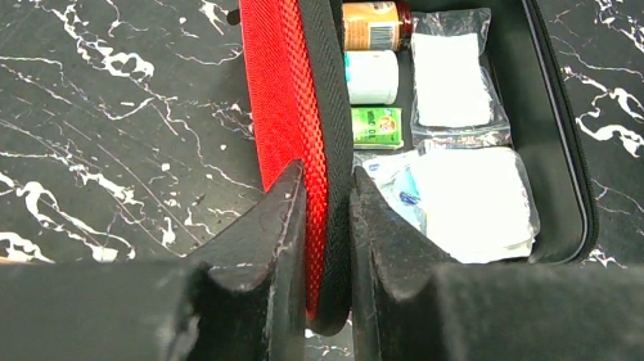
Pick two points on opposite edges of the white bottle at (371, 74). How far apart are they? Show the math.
True span ≈ 4.3 cm
Endpoints: (371, 52), (373, 105)
Apparent span = √((373 - 371)² + (105 - 52)²) = 53 px
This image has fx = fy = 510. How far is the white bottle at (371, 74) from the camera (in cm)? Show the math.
Depth = focal length · true span / apparent span = 510 · 4.3 / 53 = 41.4 cm
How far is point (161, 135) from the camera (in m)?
0.418
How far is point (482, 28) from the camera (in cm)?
46.1
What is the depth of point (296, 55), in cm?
12.3
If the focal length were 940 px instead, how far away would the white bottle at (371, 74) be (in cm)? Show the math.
Depth = focal length · true span / apparent span = 940 · 4.3 / 53 = 76.3 cm
